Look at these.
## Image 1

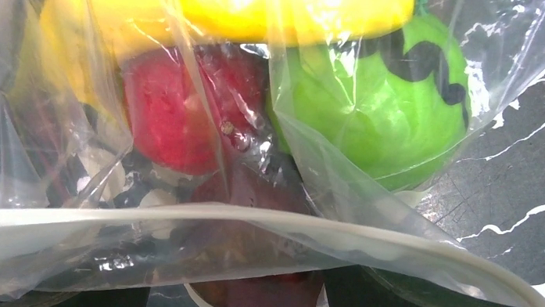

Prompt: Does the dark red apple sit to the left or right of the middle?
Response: left

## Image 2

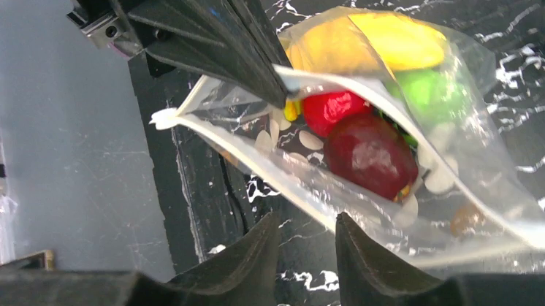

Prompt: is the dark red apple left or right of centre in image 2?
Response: right

